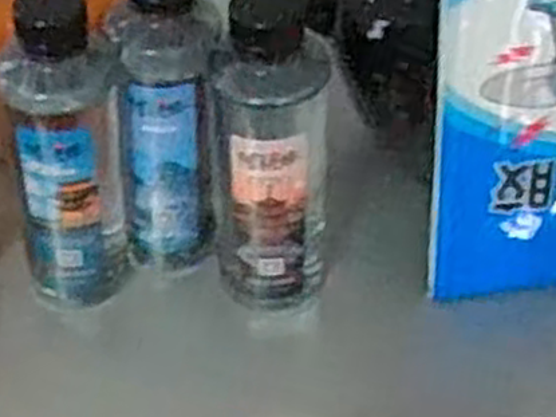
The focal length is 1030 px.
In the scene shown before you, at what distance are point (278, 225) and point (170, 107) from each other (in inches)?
2.94

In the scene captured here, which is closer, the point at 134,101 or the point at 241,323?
the point at 134,101

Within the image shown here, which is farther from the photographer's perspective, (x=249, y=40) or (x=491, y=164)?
(x=491, y=164)

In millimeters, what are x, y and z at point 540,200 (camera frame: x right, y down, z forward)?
(125, -4, 515)

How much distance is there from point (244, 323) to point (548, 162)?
0.17m

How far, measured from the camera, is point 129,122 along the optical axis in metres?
0.47

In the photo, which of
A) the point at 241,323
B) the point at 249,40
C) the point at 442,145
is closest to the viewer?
the point at 249,40

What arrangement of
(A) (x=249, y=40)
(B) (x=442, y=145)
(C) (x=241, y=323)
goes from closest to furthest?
1. (A) (x=249, y=40)
2. (B) (x=442, y=145)
3. (C) (x=241, y=323)

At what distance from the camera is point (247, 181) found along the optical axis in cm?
46.3

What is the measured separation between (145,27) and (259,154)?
7.7 cm

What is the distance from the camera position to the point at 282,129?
17.67 inches

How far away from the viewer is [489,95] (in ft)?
1.56

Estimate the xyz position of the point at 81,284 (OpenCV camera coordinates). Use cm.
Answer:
(-10.1, 4.0, 52.3)

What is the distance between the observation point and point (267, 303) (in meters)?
0.54

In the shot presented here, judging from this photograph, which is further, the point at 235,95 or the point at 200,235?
the point at 200,235

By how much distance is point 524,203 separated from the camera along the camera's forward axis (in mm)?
514

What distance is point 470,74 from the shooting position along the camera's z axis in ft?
1.54

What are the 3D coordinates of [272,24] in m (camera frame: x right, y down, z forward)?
(-0.002, -0.078, 0.436)

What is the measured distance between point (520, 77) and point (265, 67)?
0.12 metres

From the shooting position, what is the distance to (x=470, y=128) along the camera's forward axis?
0.48m

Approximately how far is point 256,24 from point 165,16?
48mm

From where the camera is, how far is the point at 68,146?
0.45m
